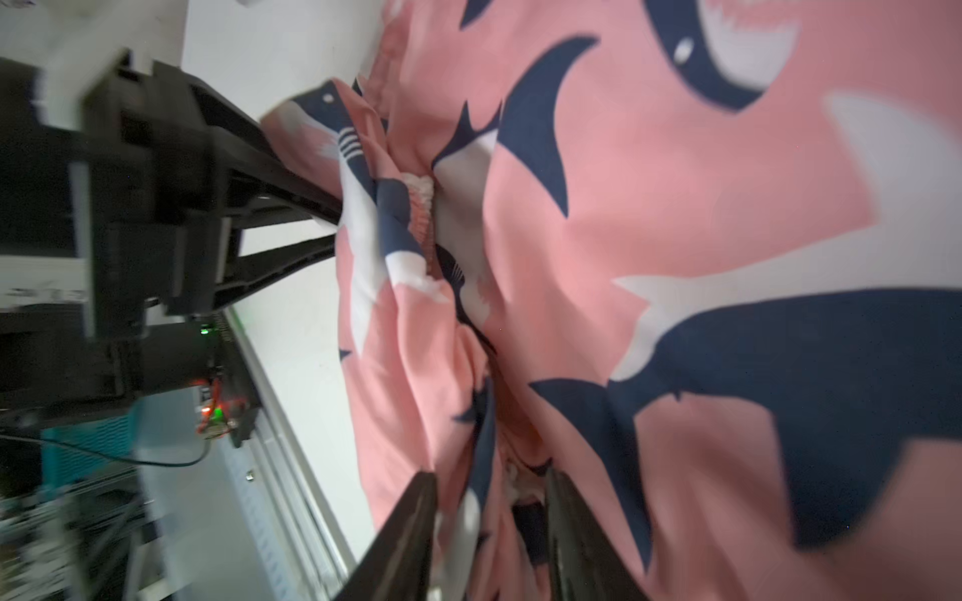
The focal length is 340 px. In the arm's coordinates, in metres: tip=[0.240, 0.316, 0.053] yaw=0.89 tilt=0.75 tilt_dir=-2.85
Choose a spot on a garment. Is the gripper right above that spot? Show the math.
Garment: pixel (649, 243)
Going straight down, the gripper lands at: (482, 491)
Offset right in the image ~ 0.034 m
Offset up in the image ~ 0.066 m
Image right, in the arm's axes = (cos(yaw), sin(yaw)) = (cos(0.89), sin(0.89)) = (0.629, 0.777)
Image up, in the arm's axes = (-sin(yaw), cos(yaw)) = (-0.777, 0.629)
Move = offset right * image right + offset up * image up = 0.034 * (0.629, 0.777) + 0.066 * (-0.777, 0.629) = (-0.030, 0.068) m
Target = tip + move = (0.240, 0.316) + (-0.030, 0.068) = (0.210, 0.384) m
Distance to move = sqrt((-0.030)**2 + 0.068**2) = 0.074 m
Lined up (within 0.02 m)? 0.074 >= 0.02, so no
